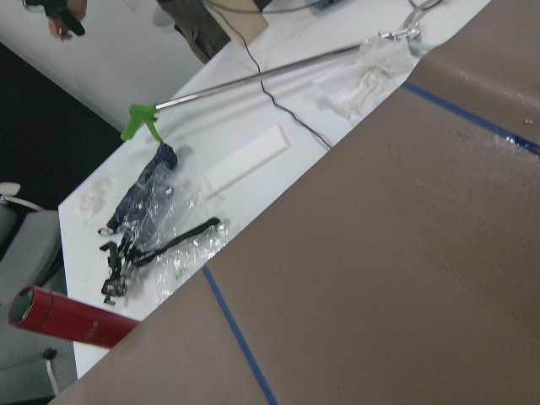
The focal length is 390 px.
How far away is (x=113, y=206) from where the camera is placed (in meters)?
1.002

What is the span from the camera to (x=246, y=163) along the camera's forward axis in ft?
2.651

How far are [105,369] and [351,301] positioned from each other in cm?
40.1

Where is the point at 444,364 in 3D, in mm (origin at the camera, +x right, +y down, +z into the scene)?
(164, 151, 369)

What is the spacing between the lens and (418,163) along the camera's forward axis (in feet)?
1.585

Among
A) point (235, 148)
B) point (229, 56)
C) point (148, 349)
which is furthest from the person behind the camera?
point (229, 56)

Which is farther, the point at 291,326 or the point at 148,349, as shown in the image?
the point at 148,349

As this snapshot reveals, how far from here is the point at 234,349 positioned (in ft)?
1.625

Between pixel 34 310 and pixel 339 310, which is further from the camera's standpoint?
pixel 34 310

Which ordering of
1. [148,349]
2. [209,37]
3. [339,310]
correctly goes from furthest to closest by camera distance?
[209,37]
[148,349]
[339,310]

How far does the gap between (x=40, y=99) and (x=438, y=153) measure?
6.572 ft

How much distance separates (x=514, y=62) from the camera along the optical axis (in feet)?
1.568

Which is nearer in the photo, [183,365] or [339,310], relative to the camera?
[339,310]

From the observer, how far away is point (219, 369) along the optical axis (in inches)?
19.41

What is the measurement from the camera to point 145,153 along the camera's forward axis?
1049 millimetres

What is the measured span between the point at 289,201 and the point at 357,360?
23.6cm

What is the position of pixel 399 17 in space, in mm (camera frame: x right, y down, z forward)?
(259, -377, 787)

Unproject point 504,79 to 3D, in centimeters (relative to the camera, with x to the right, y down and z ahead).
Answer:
(28.4, -15.2, 47.4)

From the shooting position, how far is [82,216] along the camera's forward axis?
1.048m

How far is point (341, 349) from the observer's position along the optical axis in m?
0.426

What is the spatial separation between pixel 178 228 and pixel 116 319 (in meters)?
0.228

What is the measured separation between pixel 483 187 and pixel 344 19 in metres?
0.606

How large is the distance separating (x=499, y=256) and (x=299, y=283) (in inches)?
8.73
